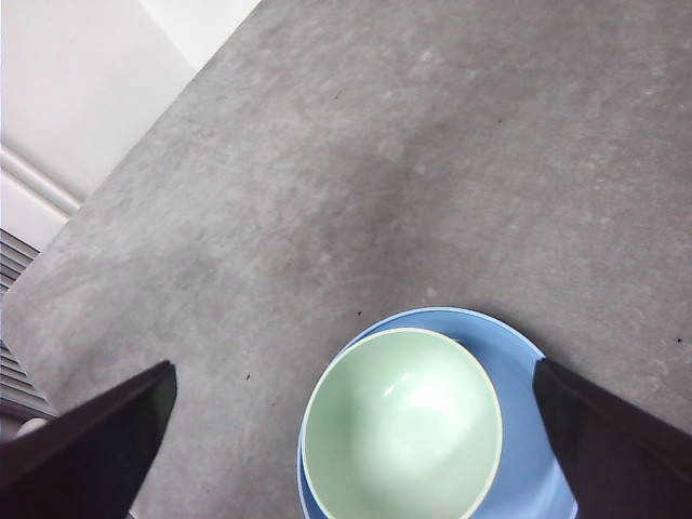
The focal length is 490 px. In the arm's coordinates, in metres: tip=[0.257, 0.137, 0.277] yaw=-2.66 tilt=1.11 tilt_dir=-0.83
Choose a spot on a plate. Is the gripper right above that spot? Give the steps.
Plate: at (519, 357)
Spot straight below the gripper: below the picture
Gap right in the picture: about 0.016 m
Gap up in the picture: about 0.110 m
Picture right, in the arm's axes = (cos(yaw), sin(yaw)) = (cos(-2.66), sin(-2.66)) = (-0.886, -0.463)
Picture up, in the arm's axes = (-sin(yaw), cos(yaw)) = (0.463, -0.886)
Move = gap right * picture right + gap up * picture up = 0.016 * (-0.886, -0.463) + 0.110 * (0.463, -0.886) = (0.037, -0.105) m
New position = tip + move = (0.257, 0.137) + (0.037, -0.105) = (0.294, 0.032) m
Distance to move = sqrt(0.037^2 + (-0.105)^2) = 0.111 m
Lined up (within 0.02 m)? 0.111 >= 0.02, so no
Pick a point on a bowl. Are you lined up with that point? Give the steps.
Bowl: at (402, 427)
Spot straight below the gripper: below the picture
Gap right in the picture: about -0.080 m
Gap up in the picture: about 0.078 m
Picture right, in the arm's axes = (cos(yaw), sin(yaw)) = (cos(-2.66), sin(-2.66)) = (-0.886, -0.463)
Picture up, in the arm's axes = (-sin(yaw), cos(yaw)) = (0.463, -0.886)
Move = gap right * picture right + gap up * picture up = -0.080 * (-0.886, -0.463) + 0.078 * (0.463, -0.886) = (0.107, -0.032) m
New position = tip + move = (0.257, 0.137) + (0.107, -0.032) = (0.364, 0.105) m
Distance to move = sqrt(0.107^2 + (-0.032)^2) = 0.112 m
Lined up (within 0.02 m)? 0.112 >= 0.02, so no
